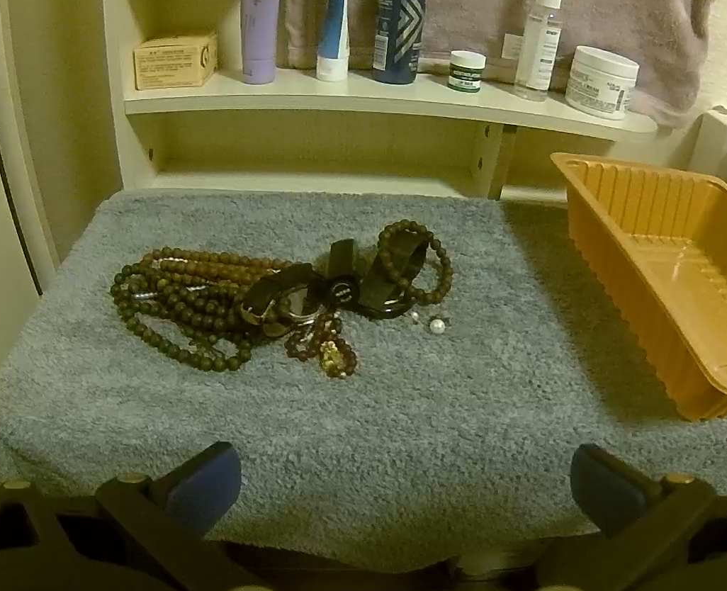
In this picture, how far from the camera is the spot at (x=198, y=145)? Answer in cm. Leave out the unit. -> 51.5
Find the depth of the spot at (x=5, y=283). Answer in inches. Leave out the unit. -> 19.0
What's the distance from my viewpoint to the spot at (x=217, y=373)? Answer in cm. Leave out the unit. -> 29.2
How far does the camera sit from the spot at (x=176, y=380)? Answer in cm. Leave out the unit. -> 28.6
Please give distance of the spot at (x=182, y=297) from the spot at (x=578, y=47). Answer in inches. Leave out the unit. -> 15.8
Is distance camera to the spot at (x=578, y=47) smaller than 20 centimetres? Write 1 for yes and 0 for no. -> 0
